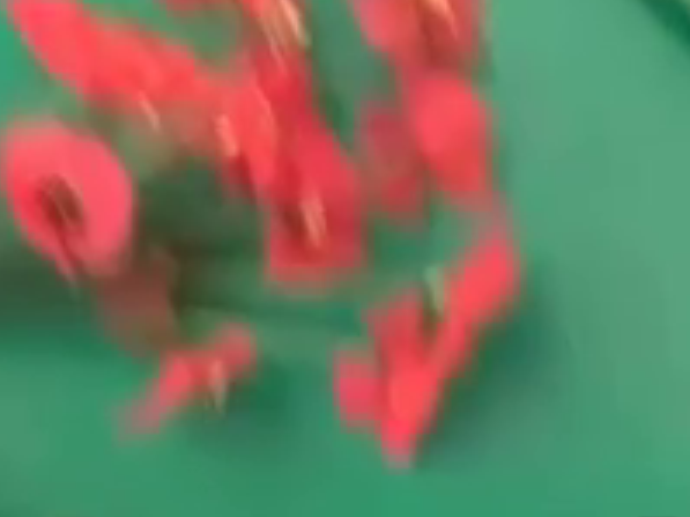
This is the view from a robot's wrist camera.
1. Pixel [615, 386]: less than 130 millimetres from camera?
Nope
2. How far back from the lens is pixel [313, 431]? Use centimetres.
26.7
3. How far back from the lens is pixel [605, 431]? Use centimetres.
24.5
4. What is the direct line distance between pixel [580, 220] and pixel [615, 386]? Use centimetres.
3.9
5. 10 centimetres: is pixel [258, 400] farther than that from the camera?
Yep
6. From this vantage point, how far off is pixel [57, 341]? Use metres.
0.300
